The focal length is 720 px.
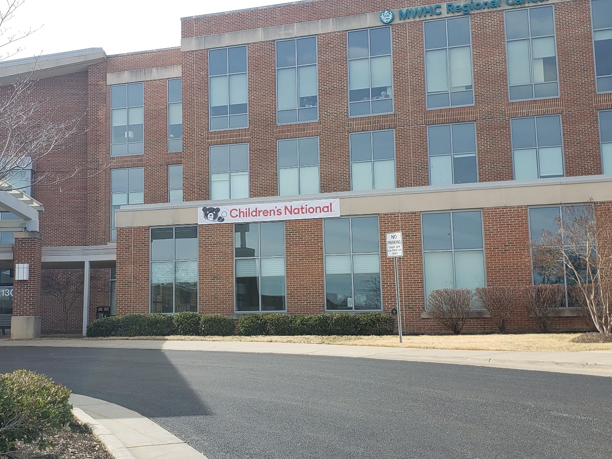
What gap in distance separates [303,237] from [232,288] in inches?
125

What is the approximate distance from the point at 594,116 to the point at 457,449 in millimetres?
22845

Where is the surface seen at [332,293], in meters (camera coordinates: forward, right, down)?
(25.29, 0.91, 2.22)

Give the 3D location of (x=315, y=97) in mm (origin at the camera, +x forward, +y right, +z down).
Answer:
(29121, 356, -5263)

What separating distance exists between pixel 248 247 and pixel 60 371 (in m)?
12.4

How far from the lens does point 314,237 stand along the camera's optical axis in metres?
25.4

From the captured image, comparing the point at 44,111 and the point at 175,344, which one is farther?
the point at 44,111

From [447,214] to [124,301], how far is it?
12120 millimetres

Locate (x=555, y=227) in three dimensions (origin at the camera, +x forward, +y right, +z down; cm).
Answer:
(2295, 763, -7)

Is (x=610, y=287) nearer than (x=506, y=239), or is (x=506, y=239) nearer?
(x=610, y=287)

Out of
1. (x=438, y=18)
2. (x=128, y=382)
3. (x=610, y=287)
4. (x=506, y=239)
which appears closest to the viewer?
(x=128, y=382)

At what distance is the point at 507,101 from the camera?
91.1ft

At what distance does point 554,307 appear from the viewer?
2309 centimetres

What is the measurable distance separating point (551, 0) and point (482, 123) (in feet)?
17.0

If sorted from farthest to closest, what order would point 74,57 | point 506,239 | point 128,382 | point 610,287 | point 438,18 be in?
1. point 74,57
2. point 438,18
3. point 506,239
4. point 610,287
5. point 128,382

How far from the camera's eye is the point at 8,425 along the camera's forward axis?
21.0 feet

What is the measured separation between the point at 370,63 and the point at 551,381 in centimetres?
1912

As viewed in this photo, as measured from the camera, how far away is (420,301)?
24474mm

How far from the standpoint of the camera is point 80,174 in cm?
3479

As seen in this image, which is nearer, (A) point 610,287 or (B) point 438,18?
(A) point 610,287

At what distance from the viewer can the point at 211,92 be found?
30017 millimetres

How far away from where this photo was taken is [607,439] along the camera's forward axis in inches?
303

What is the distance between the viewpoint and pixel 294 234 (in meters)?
25.7
